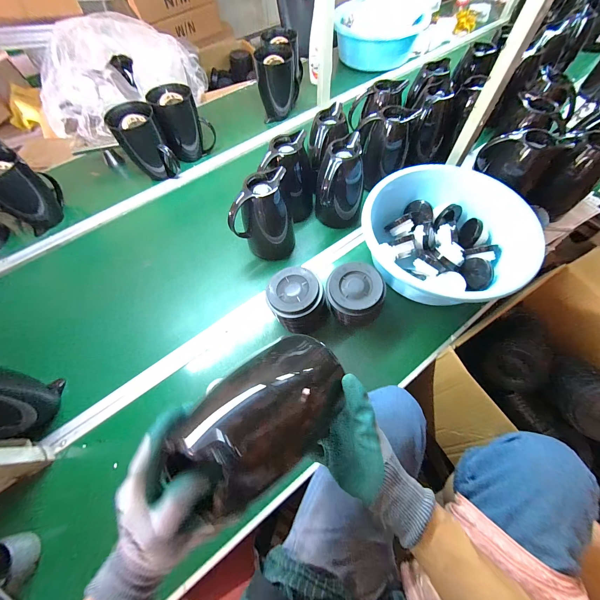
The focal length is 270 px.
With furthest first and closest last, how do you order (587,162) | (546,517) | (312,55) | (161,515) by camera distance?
1. (312,55)
2. (587,162)
3. (546,517)
4. (161,515)

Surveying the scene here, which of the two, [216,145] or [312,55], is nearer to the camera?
[216,145]

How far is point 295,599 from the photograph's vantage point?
36.9cm

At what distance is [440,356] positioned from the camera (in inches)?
22.67

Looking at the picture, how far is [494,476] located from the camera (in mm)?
415

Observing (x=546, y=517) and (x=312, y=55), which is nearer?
(x=546, y=517)

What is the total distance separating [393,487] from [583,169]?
85.0 centimetres

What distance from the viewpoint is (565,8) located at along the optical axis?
1.220m

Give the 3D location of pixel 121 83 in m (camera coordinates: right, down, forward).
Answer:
(-0.910, -1.101, 1.352)

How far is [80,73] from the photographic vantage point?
1.295 meters

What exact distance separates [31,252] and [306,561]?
1.016 m

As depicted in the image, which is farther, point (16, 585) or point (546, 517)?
point (16, 585)

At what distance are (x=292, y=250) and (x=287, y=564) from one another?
0.628 m

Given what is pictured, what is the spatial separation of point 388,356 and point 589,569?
447 millimetres

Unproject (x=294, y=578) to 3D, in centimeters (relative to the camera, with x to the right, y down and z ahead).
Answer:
(-0.8, 39.4, 37.6)

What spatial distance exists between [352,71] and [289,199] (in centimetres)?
100.8

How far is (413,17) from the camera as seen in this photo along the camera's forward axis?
3.618 ft

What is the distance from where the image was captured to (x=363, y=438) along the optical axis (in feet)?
0.960

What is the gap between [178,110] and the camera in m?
0.806

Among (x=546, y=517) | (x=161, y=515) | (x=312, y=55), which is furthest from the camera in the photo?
(x=312, y=55)

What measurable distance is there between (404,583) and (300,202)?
0.794m

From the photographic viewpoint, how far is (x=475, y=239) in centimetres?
65.8

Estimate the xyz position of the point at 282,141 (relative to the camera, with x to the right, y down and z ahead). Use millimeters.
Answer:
(-43, -388, 652)
